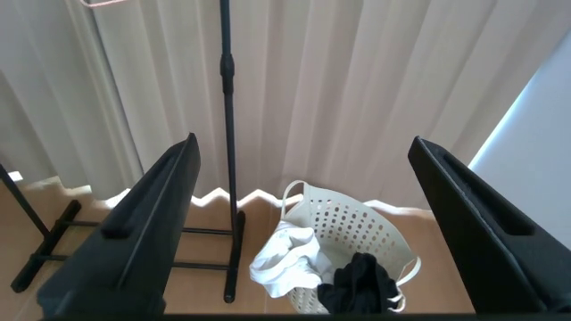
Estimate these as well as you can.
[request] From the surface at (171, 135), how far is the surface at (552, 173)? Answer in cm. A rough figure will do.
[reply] 135 centimeters
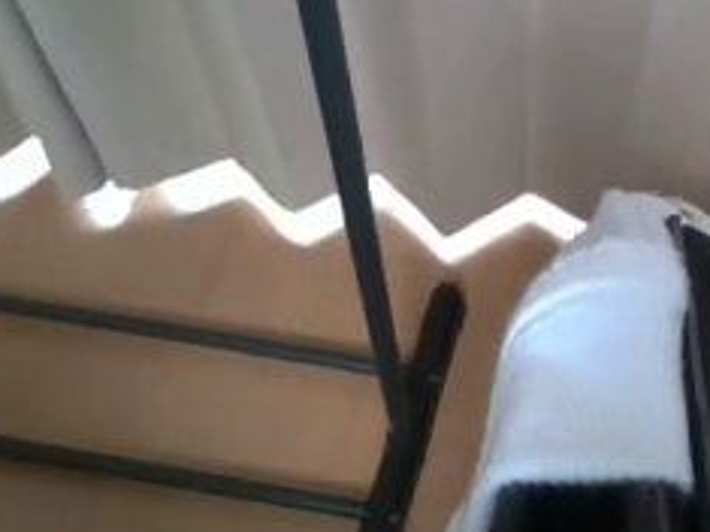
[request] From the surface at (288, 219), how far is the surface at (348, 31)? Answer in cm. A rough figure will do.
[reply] 29 centimeters
